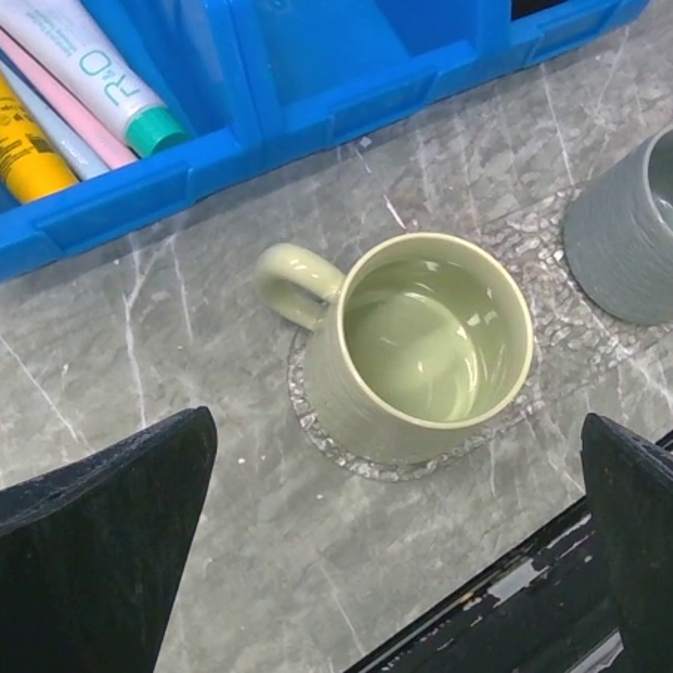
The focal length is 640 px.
(1) Is the white toothpaste tube seen at 97,61 located at the right of the gripper, in this picture? (Y/N)
Solution: N
(2) What lateral correction lines the TCP up with the green mug seen at 421,321 (cm)?
Solution: 0.4 centimeters right
(3) How far forward of the tool tip is the white toothpaste tube seen at 97,61, along the tool axis (cm)?
Solution: 24.8 centimeters
